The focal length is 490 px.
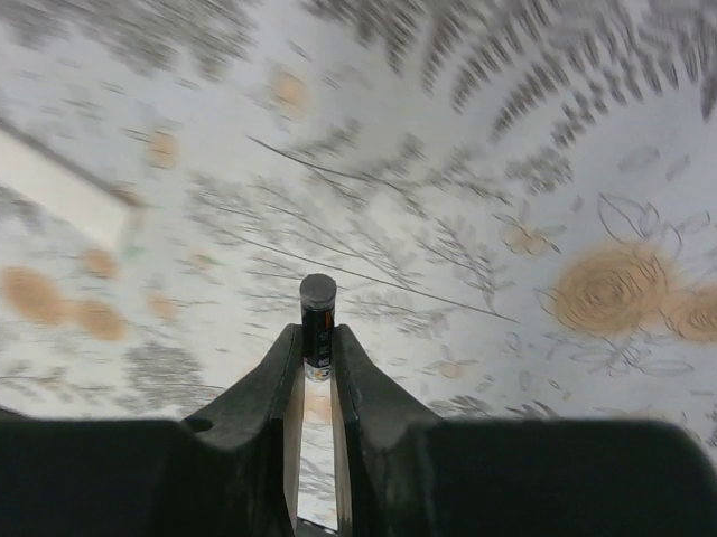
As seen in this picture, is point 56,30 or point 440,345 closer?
point 56,30

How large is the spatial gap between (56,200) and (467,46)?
194mm

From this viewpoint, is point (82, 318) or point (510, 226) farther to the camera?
point (82, 318)

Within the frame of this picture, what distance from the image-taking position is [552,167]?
0.185 m

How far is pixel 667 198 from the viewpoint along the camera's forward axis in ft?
0.610

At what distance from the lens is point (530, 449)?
3.3cm

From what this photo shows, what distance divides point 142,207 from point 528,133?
0.166 m

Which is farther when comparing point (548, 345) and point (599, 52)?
point (548, 345)

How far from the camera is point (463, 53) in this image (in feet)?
0.555

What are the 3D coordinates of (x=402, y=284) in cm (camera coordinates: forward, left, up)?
(22.0, -1.9, -0.7)

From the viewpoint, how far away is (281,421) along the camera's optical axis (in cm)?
7.5

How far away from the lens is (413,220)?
203mm

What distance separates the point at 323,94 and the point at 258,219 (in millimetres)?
62

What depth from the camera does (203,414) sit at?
0.257ft

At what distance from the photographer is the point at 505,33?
0.165 metres

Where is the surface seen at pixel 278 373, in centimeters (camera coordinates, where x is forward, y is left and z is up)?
(9.9, 1.7, -2.2)

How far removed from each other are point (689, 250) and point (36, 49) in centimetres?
27.0
